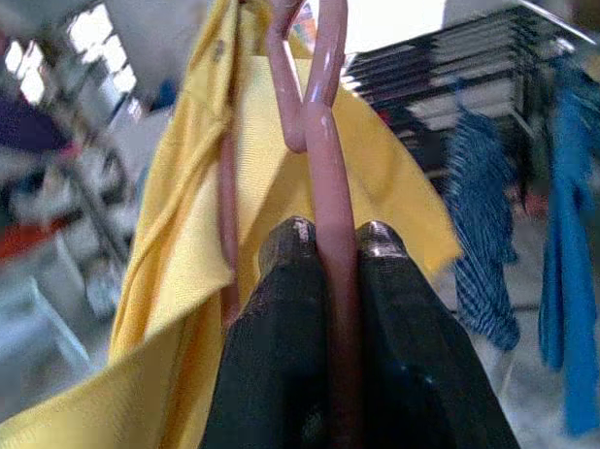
- The spot at pixel 502,175 and the spot at pixel 371,341: which is further from the camera?
A) the spot at pixel 502,175 B) the spot at pixel 371,341
- A
- The spot at pixel 507,222 — depth?
A) 10.4 cm B) 39.0 cm C) 20.1 cm D) 75.5 cm
- D
- I'm wondering how far the spot at pixel 507,222 is from the spot at pixel 371,341.
A) 79.2 cm B) 40.6 cm
- A
